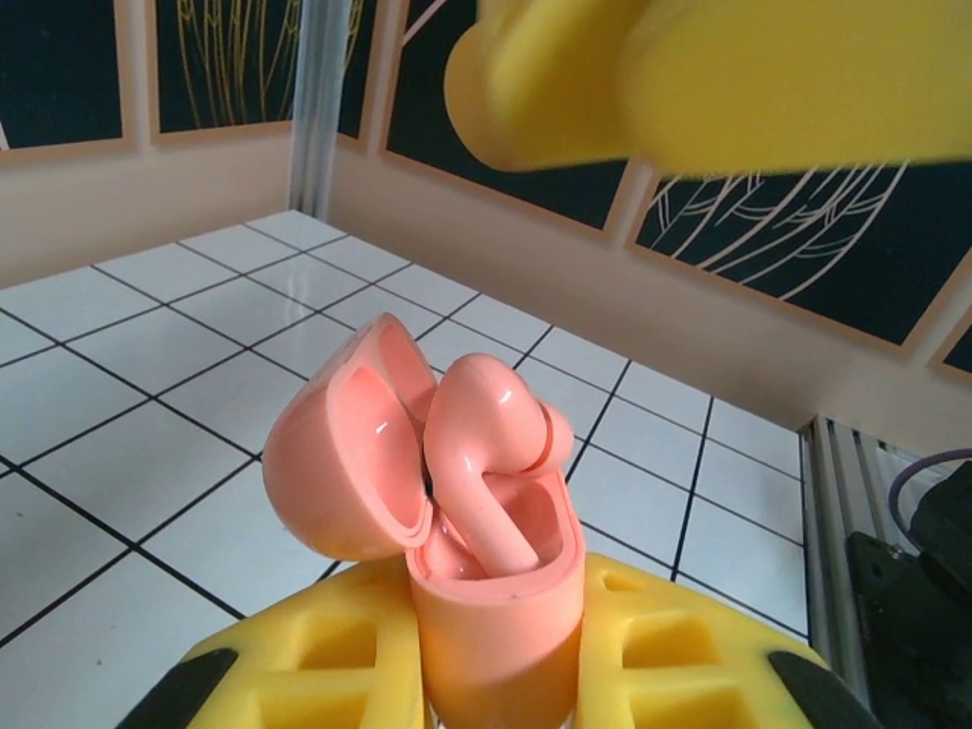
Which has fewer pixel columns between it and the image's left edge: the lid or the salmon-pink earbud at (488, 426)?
The lid.
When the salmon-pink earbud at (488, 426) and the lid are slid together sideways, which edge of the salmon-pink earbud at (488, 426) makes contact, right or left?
Left.
